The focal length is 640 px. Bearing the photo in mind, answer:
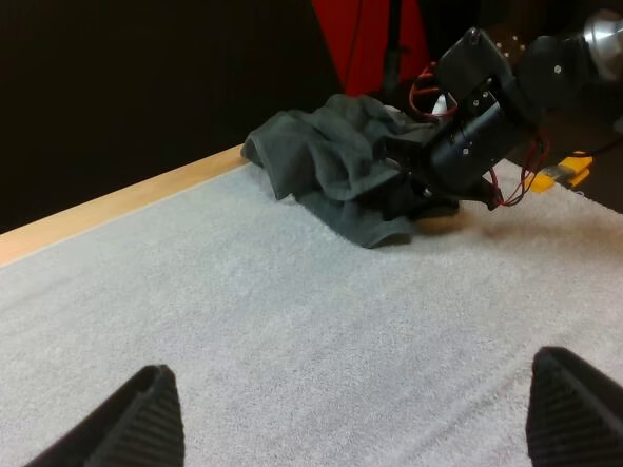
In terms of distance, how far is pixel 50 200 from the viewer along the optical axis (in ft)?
3.95

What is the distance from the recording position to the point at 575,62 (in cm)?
49.2

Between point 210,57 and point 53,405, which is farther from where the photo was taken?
point 210,57

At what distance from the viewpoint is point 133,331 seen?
0.54 metres

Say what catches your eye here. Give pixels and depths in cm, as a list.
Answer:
- towel (333, 163): 69.4 cm

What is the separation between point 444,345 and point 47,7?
883 millimetres

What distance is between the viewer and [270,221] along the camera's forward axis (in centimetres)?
67.2

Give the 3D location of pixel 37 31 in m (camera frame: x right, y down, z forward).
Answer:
(-0.444, -0.328, 1.061)

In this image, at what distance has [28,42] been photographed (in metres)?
1.06

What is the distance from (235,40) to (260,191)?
0.71m

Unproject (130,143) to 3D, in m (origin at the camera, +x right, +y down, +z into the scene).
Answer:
(-0.354, -0.175, 1.269)

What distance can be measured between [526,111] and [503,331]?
7.07 inches

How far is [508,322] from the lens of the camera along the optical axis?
1.752ft

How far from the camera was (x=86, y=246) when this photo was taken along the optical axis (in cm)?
63.4

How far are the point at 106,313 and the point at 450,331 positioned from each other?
0.29 m

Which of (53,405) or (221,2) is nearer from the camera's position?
(53,405)

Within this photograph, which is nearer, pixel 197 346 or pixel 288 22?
pixel 197 346

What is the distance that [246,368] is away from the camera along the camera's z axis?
50.6cm
